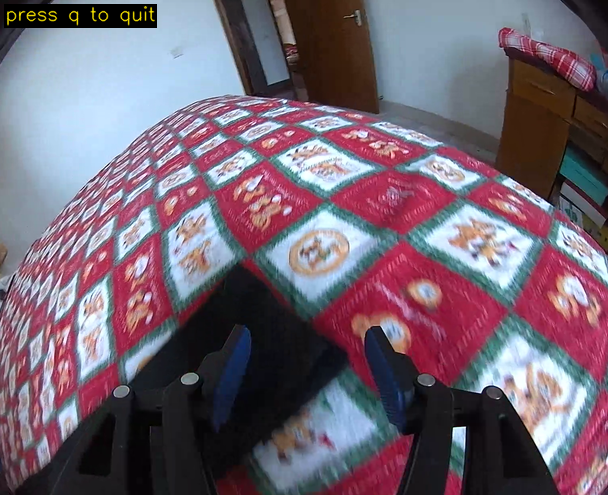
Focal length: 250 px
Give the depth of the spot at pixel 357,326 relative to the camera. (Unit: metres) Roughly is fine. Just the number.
0.15
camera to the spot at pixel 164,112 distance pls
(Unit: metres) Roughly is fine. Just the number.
1.52
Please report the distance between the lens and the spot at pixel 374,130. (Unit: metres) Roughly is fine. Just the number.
0.37
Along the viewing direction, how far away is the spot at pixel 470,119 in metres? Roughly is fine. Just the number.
1.26
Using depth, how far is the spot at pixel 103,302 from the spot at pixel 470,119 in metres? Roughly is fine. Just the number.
2.01
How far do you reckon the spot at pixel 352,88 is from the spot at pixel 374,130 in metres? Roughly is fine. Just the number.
2.02
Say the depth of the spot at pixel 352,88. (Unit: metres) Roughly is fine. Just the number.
1.91
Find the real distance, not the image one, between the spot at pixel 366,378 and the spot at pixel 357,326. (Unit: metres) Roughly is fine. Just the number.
0.03
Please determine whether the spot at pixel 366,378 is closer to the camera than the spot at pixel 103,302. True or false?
true
